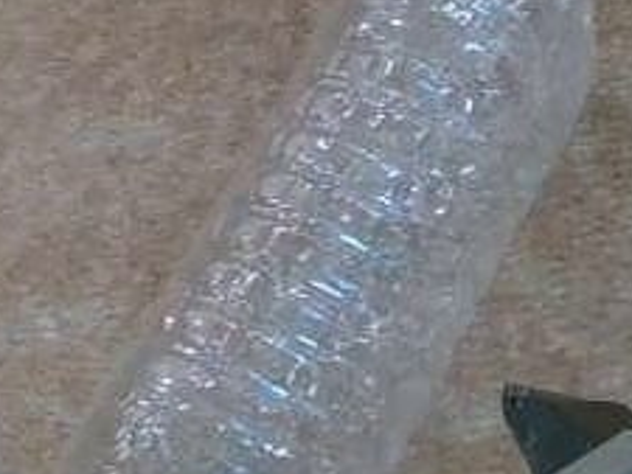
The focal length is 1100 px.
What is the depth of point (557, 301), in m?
0.264
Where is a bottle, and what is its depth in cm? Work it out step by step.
Location: (290, 368)
Edges: (243, 177), (471, 316)
Apparent size = √((471 - 243)² + (316 - 177)²) = 267 px
True size ≈ 6.2 cm
Distance from the camera = focal length · true size / apparent size = 1100 · 6.2 / 267 = 25.5 cm
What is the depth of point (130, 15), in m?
0.377
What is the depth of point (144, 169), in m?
0.336
